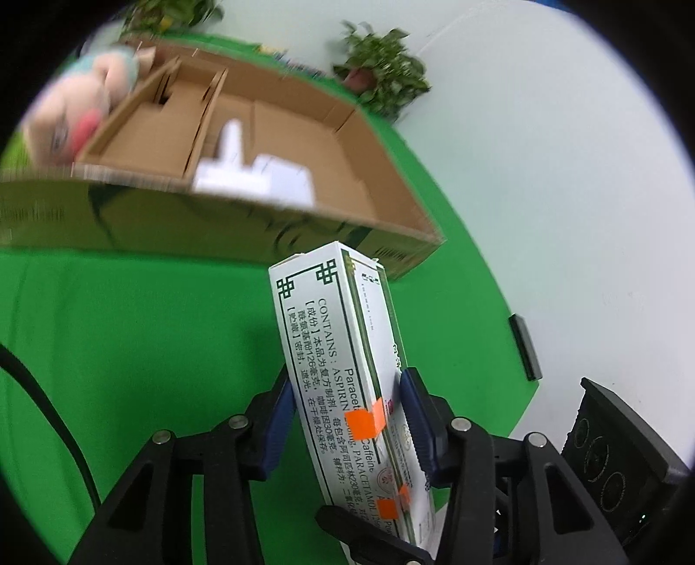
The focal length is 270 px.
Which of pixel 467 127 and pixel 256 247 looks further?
pixel 467 127

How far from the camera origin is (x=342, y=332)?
0.098 metres

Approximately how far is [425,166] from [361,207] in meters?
0.606

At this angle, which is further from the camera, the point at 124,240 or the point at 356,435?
the point at 124,240

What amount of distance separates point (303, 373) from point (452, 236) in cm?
55.6

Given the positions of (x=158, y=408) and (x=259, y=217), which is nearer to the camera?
(x=158, y=408)

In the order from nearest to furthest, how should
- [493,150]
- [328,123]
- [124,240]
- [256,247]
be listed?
[124,240]
[256,247]
[328,123]
[493,150]

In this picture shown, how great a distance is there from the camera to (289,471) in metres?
0.146

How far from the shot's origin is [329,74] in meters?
0.850

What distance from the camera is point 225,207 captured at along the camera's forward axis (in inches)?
5.77

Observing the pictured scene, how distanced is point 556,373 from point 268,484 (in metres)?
0.659

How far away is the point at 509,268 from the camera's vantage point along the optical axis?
0.596m

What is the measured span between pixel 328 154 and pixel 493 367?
1.432ft

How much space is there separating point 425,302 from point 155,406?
31.9 cm

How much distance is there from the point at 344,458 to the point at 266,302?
140 millimetres

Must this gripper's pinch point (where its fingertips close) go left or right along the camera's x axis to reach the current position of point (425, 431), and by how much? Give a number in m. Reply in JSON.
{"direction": "right", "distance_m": 0.024}

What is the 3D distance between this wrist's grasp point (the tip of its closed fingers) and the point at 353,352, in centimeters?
3.9

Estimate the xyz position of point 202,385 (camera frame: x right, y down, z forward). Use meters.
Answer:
(-0.091, 0.053, 0.142)

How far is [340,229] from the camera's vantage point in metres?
0.202

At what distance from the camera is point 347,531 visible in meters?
0.073

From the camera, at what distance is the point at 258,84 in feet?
1.002

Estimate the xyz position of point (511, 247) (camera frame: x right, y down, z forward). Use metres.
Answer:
(0.417, -0.137, 0.590)

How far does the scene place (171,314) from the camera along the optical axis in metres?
0.149

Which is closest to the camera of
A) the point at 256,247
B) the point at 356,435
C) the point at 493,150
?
the point at 356,435

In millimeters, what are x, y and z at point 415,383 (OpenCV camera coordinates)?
(27, 33, 101)

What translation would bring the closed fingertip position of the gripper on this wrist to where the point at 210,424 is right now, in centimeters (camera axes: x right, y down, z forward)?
(-8.3, 4.0, 0.2)

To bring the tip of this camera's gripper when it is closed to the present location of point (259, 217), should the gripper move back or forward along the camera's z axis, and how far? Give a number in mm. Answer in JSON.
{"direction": "forward", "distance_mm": 34}
